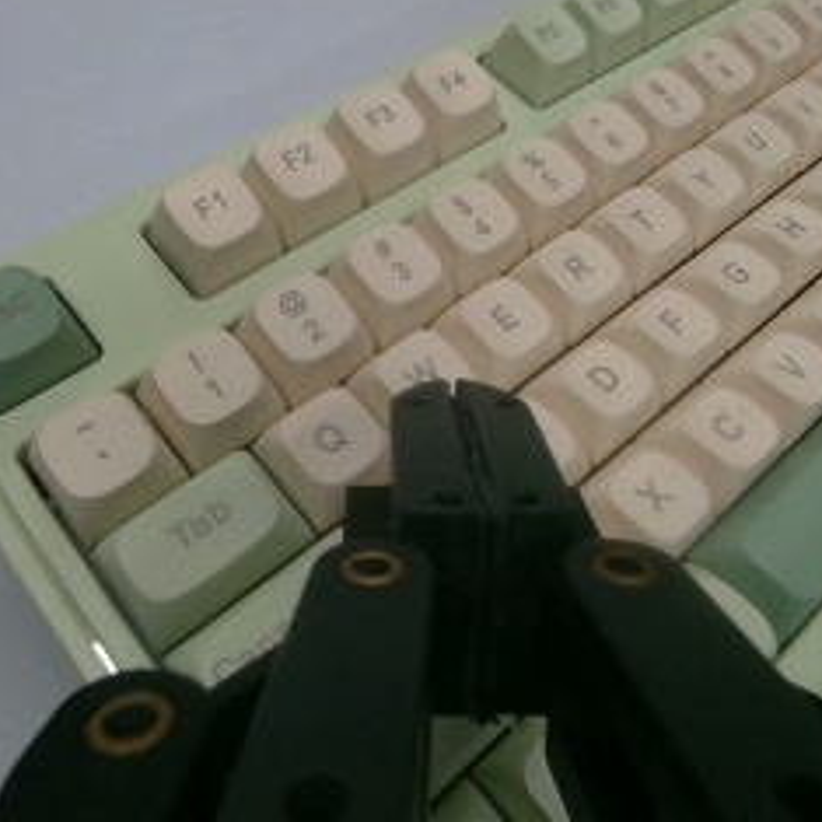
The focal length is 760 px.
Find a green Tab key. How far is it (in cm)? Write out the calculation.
Pixel: (201, 526)
Opposite edges: (119, 607), (278, 493)
Size in pixels = √((278 - 119)² + (607 - 493)²) = 196 px
True size ≈ 2.7 cm
Depth = focal length · true size / size in pixels = 760 · 2.7 / 196 = 10.5 cm
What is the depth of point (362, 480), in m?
0.115
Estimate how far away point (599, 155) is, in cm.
14.9
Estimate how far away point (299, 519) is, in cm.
11.2
